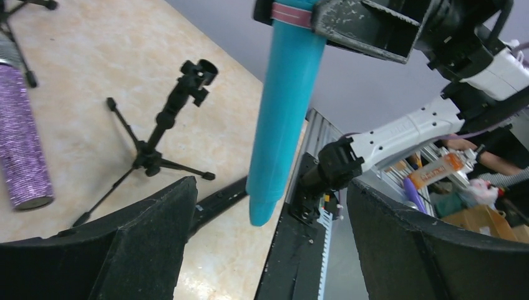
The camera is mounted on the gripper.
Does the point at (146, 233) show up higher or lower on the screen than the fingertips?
In the 2D image, the point at (146, 233) appears lower than the fingertips.
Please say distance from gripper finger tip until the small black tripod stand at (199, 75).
The small black tripod stand at (199, 75) is 21.7 centimeters away.
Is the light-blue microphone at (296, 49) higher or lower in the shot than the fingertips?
The light-blue microphone at (296, 49) is higher in the shot.
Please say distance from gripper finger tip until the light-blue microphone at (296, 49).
The light-blue microphone at (296, 49) is 8.0 centimeters away.
